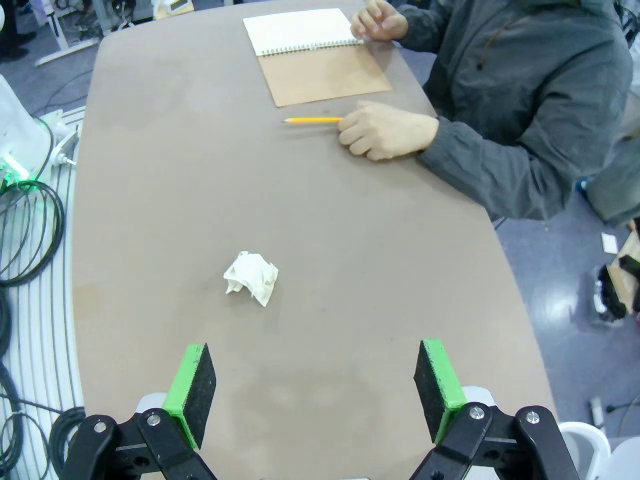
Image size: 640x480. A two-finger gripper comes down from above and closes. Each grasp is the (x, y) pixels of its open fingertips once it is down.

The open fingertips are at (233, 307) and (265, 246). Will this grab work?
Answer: Yes

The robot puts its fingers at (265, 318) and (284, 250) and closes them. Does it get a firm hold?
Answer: No

